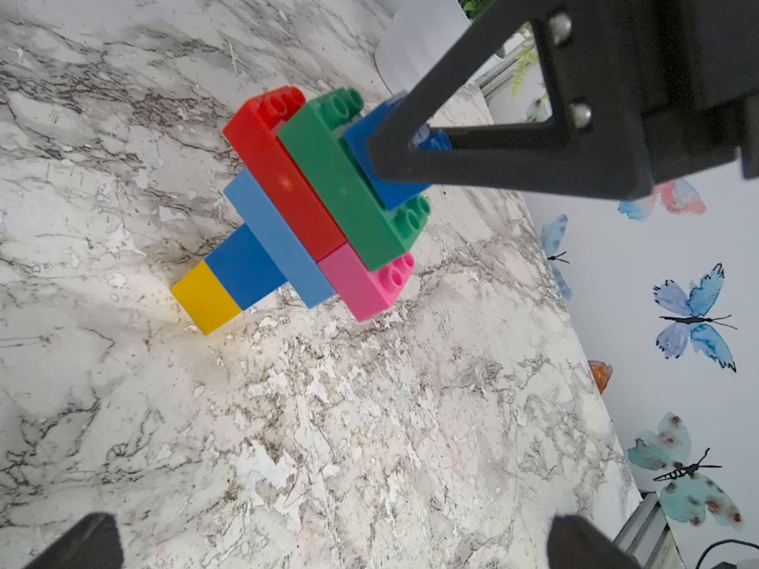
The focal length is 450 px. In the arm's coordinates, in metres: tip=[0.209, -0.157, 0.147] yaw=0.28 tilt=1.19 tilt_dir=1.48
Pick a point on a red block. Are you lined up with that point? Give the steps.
Red block: pixel (307, 205)
Where the gripper would land if lowered straight down: (101, 559)
Offset right in the image ≈ 0.009 m
Offset up in the image ≈ 0.108 m
Image right, in the arm's axes = (cos(yaw), sin(yaw)) = (cos(0.28), sin(0.28)) = (0.961, 0.276)
Image up, in the arm's axes = (-sin(yaw), cos(yaw)) = (-0.276, 0.961)
Move = offset right · image right + offset up · image up = 0.009 · (0.961, 0.276) + 0.108 · (-0.276, 0.961) = (-0.021, 0.106) m
Goal = tip + move = (0.209, -0.157) + (-0.021, 0.106) = (0.188, -0.051) m
Distance to move = √((-0.021)² + 0.106²) = 0.108 m
Lined up (within 0.02 m)? 0.108 ≥ 0.02, so no
